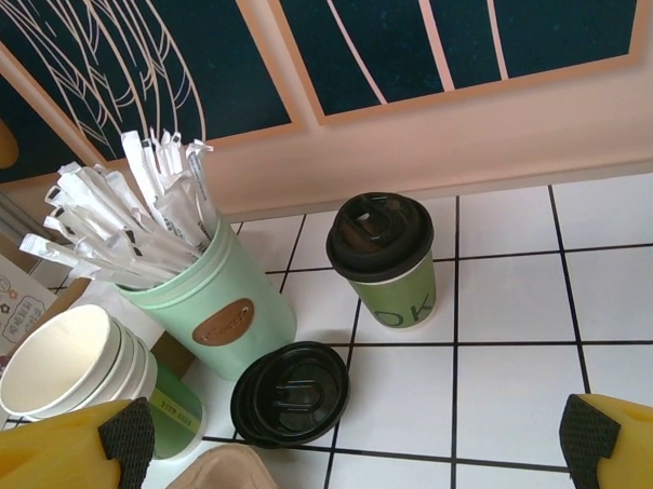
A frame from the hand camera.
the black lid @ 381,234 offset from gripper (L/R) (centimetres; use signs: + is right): 2.4
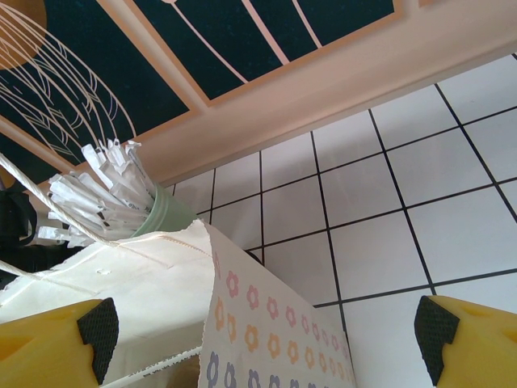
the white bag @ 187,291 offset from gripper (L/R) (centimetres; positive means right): -6.0
